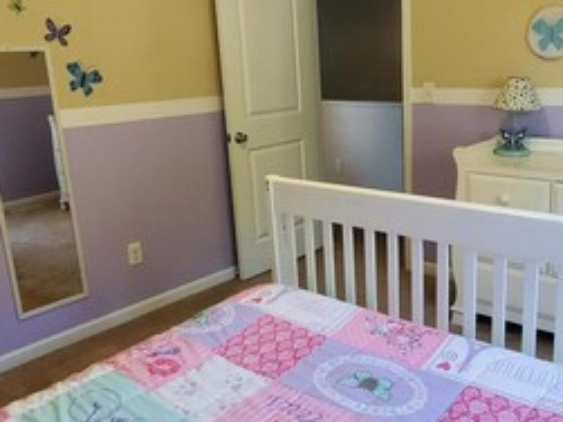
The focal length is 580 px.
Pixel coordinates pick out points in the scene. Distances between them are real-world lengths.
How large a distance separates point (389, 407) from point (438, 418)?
0.10 m

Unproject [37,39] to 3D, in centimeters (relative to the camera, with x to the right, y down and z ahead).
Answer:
(-99, -71, 248)

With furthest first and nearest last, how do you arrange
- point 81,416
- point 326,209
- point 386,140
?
point 386,140, point 326,209, point 81,416

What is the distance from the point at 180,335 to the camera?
1535 mm

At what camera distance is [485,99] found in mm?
2794

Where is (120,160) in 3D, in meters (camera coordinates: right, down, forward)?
(-0.75, -0.24, 2.84)

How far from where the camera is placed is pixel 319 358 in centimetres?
136

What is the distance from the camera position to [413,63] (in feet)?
9.91

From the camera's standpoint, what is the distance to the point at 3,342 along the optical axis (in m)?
2.61

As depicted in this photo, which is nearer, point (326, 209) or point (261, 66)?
point (326, 209)

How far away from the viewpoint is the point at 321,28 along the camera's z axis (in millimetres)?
4443

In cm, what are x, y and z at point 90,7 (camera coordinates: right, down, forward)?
(-82, -89, 262)

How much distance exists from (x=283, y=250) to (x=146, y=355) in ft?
2.06

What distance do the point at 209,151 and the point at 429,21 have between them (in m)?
1.35

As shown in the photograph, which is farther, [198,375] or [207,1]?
[207,1]

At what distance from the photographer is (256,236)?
3.44m

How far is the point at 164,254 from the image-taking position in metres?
3.12

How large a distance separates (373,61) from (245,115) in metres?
1.51

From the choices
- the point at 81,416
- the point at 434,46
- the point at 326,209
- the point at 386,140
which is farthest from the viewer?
the point at 386,140

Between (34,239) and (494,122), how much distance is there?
222 centimetres

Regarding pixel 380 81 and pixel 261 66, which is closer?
pixel 261 66

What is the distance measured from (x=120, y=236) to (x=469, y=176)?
1686mm

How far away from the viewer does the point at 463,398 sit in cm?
116
